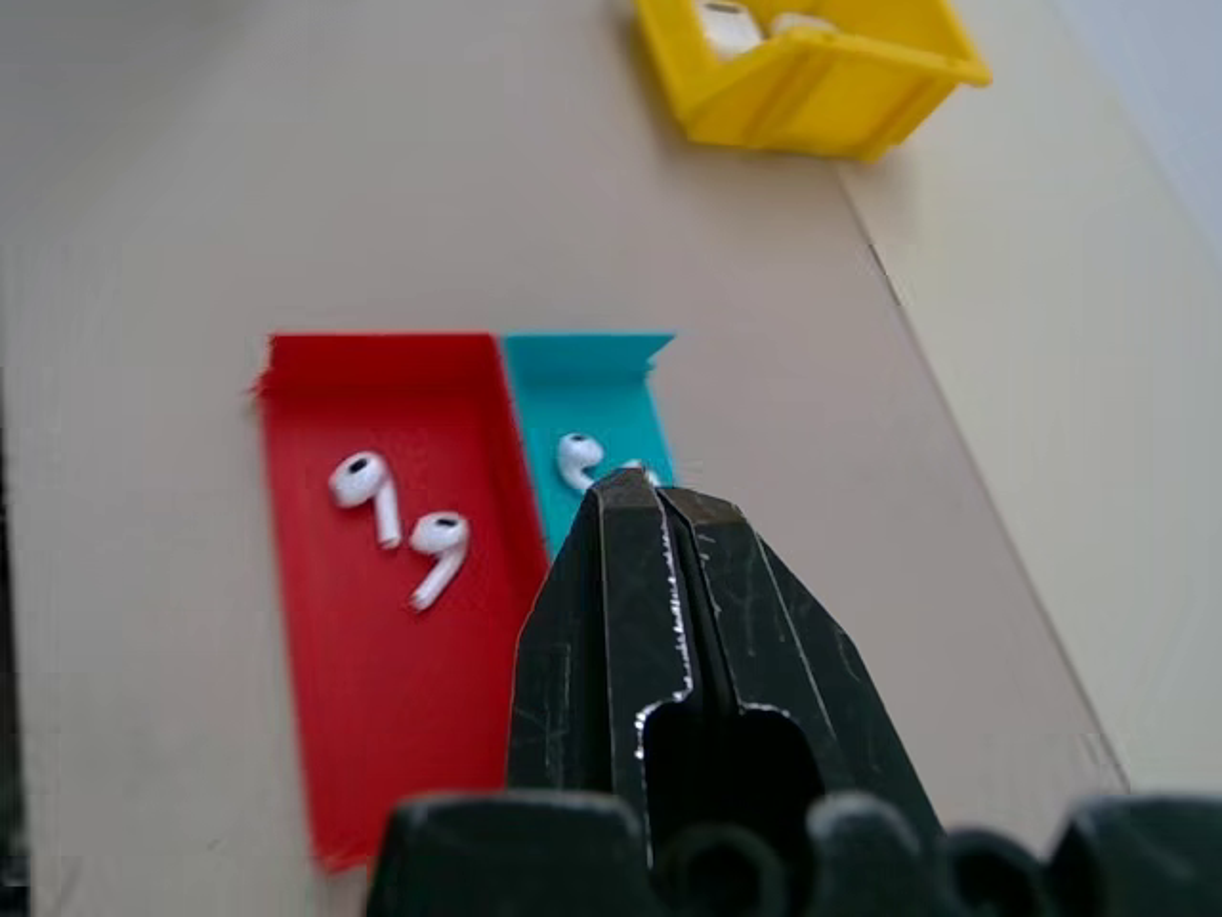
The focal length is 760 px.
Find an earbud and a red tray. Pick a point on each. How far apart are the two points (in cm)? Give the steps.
Earbud: at (358, 482), depth ≈ 23.7 cm
Red tray: at (401, 688), depth ≈ 22.8 cm
Difference in the image plane ≈ 6.4 cm
Depth difference = 23.7 − 22.8 = 0.9 cm
Straight-line distance = √(difference in the image plane² + depth difference²) = √(6.4² + 0.9²) = 6.5 cm
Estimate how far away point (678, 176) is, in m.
0.389
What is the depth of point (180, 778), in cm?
20.0
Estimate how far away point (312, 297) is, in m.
0.275
